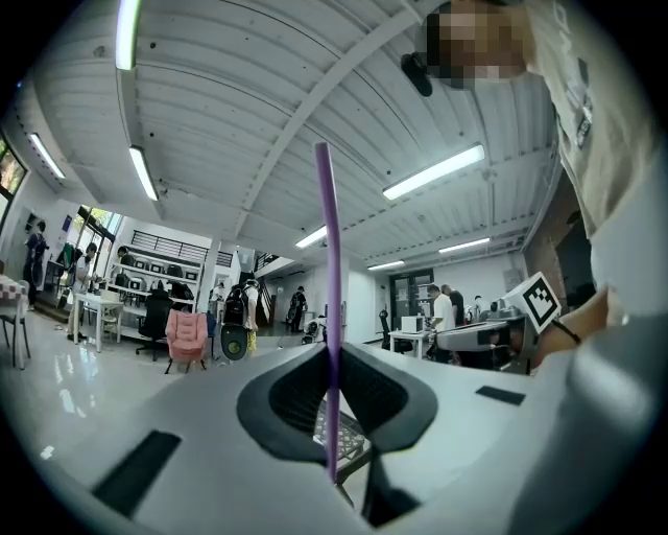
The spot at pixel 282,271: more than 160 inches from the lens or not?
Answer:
yep
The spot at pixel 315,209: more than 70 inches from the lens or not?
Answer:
yep
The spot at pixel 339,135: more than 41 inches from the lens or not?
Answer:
yep
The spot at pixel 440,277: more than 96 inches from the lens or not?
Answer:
yep
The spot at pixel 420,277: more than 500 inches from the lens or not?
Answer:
nope
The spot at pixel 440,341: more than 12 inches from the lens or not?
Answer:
nope
